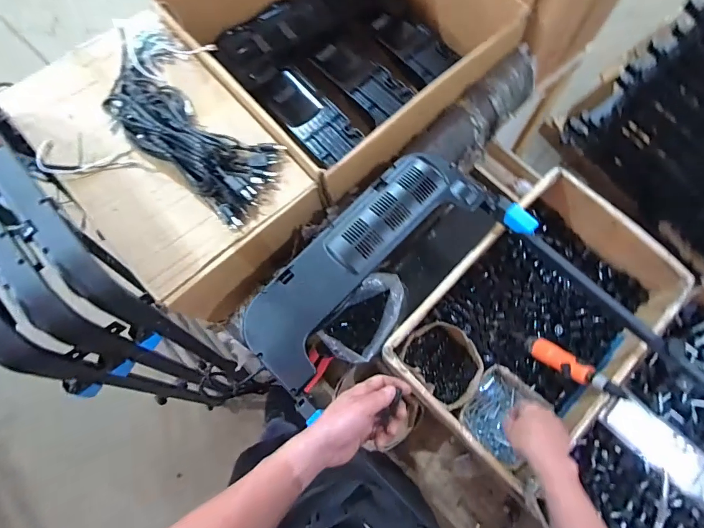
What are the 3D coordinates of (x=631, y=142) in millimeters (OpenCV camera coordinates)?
(1091, -474, 1435)

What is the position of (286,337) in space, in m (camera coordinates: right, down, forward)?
(-0.106, 0.122, 0.673)

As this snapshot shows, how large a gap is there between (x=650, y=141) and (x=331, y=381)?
1.44m

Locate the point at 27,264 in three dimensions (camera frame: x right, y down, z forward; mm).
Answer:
(-434, 1, 582)

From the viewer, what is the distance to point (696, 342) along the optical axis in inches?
30.40

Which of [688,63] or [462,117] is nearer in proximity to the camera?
[462,117]

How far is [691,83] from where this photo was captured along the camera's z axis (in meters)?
1.18

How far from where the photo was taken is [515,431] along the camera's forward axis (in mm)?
637

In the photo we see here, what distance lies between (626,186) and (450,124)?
1207 millimetres

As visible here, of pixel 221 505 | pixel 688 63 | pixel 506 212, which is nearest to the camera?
pixel 221 505

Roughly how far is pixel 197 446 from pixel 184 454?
1.98 inches

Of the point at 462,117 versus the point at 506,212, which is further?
the point at 462,117

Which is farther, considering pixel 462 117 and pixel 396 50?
pixel 396 50

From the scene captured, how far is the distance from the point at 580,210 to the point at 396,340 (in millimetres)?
486

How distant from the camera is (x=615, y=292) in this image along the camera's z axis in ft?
2.62

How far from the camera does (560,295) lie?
0.82 metres

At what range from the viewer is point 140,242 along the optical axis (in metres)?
0.72

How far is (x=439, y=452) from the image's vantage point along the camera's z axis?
0.84 meters

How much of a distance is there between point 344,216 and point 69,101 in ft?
1.91

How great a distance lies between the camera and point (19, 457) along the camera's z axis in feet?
5.41

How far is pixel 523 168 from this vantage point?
977 millimetres

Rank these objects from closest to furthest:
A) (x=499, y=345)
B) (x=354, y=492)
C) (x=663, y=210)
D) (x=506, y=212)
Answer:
(x=354, y=492) < (x=506, y=212) < (x=499, y=345) < (x=663, y=210)

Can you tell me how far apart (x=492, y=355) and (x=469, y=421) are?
14.2cm
